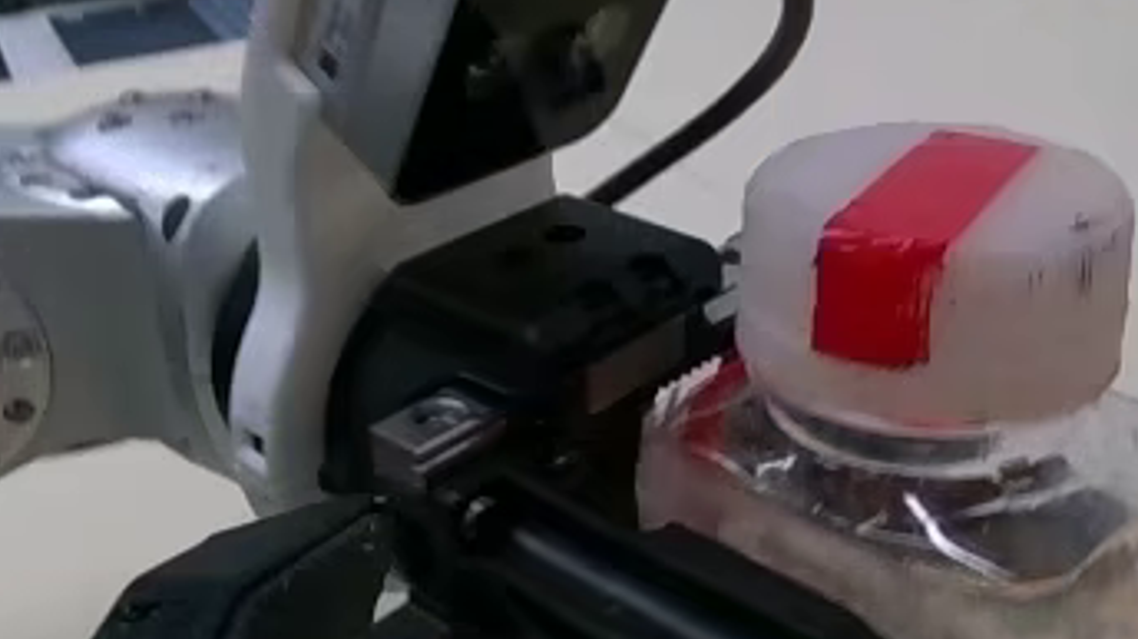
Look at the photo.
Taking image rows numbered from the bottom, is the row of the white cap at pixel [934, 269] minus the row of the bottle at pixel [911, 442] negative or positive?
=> positive
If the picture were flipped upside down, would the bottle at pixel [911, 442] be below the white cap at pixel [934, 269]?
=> no
